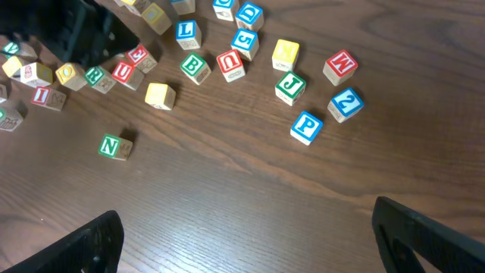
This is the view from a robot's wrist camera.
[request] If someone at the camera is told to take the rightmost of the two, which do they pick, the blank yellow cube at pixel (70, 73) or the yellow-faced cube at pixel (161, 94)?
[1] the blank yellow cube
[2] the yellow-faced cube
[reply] 2
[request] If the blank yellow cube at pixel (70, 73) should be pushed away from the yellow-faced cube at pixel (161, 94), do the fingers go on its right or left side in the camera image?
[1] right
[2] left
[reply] 1
